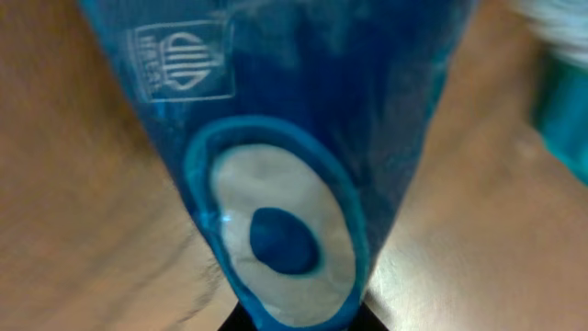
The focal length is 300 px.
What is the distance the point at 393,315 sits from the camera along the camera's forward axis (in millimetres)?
140

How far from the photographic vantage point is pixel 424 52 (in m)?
0.09

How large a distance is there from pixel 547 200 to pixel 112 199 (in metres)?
0.17

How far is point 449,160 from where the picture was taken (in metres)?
0.11

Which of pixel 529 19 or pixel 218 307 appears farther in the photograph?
pixel 218 307

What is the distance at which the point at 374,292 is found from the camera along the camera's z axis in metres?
0.13

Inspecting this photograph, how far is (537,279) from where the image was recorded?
0.471 feet

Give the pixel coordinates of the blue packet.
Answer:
(276,165)

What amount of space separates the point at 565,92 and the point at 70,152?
6.48 inches

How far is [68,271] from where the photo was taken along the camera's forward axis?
0.11 m

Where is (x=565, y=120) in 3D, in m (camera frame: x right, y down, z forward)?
(0.099, -0.016, 0.107)

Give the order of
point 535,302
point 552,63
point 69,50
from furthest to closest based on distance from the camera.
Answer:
point 535,302 > point 552,63 > point 69,50

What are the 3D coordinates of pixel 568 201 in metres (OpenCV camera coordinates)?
(0.118, 0.016, 0.126)

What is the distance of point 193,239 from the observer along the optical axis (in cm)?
10.9

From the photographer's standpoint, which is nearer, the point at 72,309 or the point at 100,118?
the point at 100,118

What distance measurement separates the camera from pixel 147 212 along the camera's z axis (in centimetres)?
10.2
